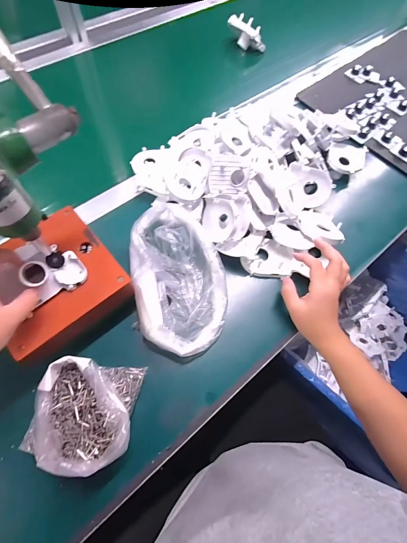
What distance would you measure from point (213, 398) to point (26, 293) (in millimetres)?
253

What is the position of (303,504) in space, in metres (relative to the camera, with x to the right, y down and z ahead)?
(0.079, 0.185, 0.218)

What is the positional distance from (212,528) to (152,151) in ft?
1.776

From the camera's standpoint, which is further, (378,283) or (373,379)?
(378,283)

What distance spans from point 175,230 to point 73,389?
250mm

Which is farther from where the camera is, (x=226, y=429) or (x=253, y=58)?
(x=253, y=58)

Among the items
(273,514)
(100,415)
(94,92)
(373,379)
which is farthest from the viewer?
(94,92)

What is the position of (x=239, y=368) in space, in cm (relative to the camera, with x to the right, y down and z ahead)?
(5.1, 13.7, 38.6)

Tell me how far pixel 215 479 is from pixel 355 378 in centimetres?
22.2

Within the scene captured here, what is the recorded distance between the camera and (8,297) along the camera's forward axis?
0.286m

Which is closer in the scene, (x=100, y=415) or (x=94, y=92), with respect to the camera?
(x=100, y=415)

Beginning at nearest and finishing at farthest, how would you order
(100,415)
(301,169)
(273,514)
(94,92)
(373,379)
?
(273,514) < (100,415) < (373,379) < (301,169) < (94,92)

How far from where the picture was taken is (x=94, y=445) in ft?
0.985

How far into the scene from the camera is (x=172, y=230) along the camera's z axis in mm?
416

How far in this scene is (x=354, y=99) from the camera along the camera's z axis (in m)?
0.605

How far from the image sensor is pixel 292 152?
492 mm

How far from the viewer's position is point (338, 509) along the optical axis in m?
0.205

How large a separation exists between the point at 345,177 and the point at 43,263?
54.8 centimetres

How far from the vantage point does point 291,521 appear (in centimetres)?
21.4

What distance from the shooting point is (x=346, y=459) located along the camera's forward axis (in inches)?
17.71

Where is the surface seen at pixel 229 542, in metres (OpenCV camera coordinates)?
(0.022, 0.235, 0.238)

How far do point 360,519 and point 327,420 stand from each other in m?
0.322

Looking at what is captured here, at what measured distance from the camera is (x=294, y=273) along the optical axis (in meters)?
0.430
